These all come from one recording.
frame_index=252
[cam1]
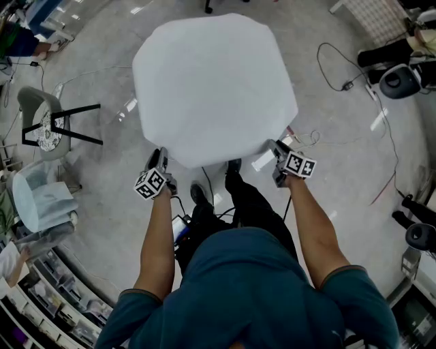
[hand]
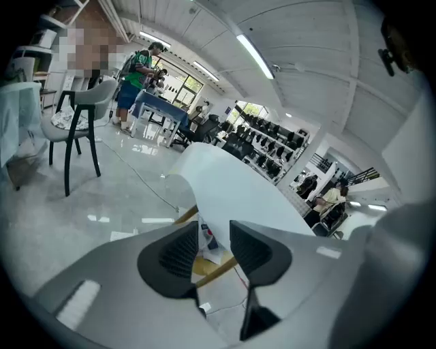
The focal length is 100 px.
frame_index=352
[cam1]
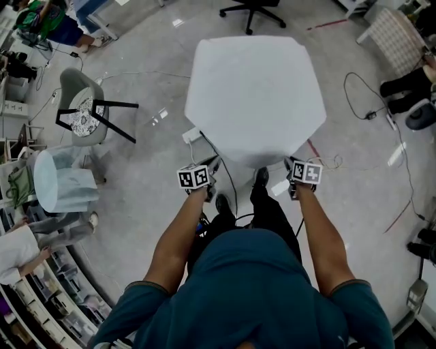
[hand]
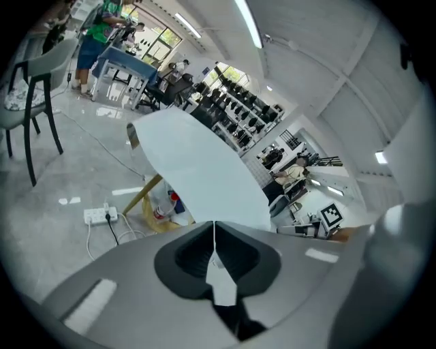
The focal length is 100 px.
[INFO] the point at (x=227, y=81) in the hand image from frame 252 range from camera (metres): 3.18
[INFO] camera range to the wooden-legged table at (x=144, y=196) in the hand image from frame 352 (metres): 0.51
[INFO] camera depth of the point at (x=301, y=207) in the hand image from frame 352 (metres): 4.53
